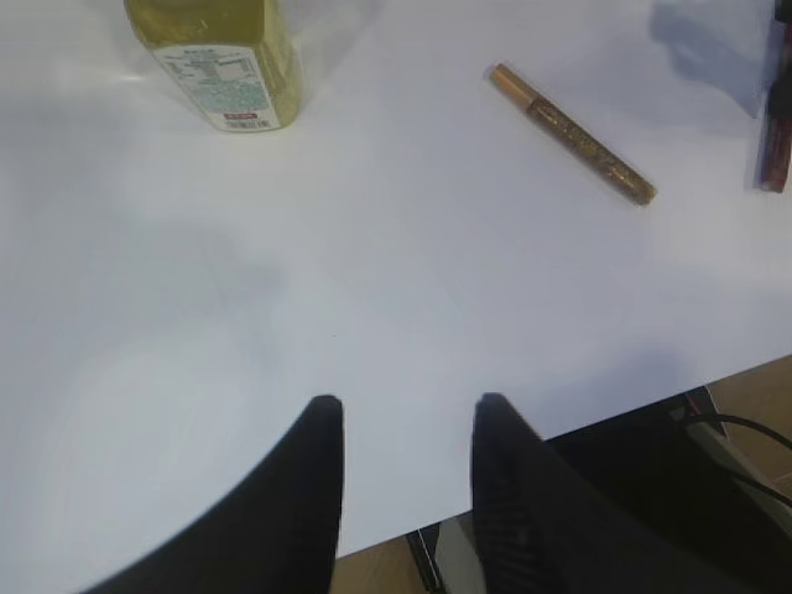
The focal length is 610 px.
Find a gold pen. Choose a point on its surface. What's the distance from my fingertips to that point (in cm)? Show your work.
Where the fingertips would meet: pixel (408, 437), depth ≈ 12.0 cm
Gold pen: pixel (535, 105), depth ≈ 38.5 cm
Ahead = object depth − fingertip depth = 38.5 − 12.0 = 26.5 cm
Right of the fingertips ≈ 8.5 cm
Down from the fingertips ≈ -14.0 cm
Distance = √(ahead² + right² + down²) = √(26.5² + 8.5² + (-14.0)²) = 31.2 cm
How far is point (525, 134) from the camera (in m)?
0.399
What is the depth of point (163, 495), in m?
0.380
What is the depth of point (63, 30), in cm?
39.3
